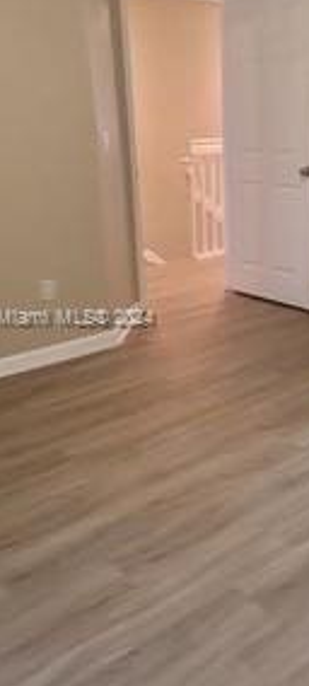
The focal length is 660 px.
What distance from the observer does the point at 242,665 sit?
1.67 m

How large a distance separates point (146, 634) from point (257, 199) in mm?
3403

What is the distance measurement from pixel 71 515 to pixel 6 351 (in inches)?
59.2

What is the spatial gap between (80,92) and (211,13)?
2.94 m

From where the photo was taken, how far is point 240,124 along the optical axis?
14.9 ft

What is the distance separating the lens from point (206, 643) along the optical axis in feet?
5.75

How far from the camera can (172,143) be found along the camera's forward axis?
19.5ft

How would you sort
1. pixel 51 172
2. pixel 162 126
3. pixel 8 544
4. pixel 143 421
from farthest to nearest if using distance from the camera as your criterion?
pixel 162 126 → pixel 51 172 → pixel 143 421 → pixel 8 544

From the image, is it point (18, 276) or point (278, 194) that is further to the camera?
point (278, 194)

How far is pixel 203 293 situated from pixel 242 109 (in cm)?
137

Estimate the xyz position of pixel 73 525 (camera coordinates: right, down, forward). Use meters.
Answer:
(-0.27, 0.62, 2.31)

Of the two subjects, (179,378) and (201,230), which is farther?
(201,230)

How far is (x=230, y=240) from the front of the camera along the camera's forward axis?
16.2 feet

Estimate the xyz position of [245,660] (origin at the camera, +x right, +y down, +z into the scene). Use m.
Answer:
(0.23, 0.80, 1.68)

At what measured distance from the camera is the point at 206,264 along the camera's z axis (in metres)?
5.94

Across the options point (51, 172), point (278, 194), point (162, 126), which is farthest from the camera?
point (162, 126)

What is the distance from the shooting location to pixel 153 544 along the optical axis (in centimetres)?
217

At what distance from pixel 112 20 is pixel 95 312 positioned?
1.77 metres

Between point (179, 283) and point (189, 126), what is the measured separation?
164 cm

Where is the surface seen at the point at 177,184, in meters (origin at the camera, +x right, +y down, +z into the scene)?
(0.22, -1.46, 6.02)

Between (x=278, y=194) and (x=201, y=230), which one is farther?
(x=201, y=230)

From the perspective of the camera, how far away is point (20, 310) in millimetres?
3672

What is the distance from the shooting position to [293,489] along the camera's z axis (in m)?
2.39
